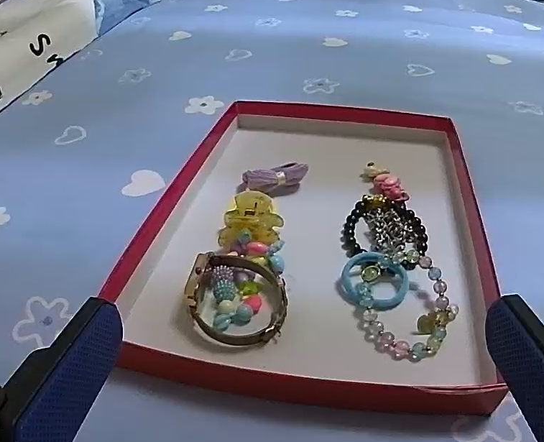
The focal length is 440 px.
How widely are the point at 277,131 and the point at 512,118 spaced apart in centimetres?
25.8

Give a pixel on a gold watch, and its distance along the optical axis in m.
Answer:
[236,307], 0.247 m

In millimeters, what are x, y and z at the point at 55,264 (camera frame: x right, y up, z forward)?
(-151, -34, 283)

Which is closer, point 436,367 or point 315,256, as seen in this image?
point 436,367

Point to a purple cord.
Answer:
(276, 177)

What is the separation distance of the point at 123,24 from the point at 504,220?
72.1 cm

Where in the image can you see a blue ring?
(371,289)

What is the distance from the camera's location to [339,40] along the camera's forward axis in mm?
609

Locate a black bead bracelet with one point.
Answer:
(386, 231)

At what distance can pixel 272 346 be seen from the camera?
0.23 m

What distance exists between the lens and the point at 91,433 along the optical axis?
0.620ft

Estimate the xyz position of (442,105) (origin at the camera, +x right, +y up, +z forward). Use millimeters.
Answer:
(188, 126, 451)

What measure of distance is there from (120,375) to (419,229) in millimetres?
211

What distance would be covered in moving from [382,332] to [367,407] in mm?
54

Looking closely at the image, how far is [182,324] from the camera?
0.25 m

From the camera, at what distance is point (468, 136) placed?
1.318 ft

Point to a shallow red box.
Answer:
[146, 242]

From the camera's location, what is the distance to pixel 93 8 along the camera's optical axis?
69.5cm

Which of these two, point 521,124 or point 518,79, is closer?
point 521,124

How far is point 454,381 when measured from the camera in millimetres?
205

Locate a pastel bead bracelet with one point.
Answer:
[415, 328]

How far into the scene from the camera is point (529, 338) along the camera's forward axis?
84 mm
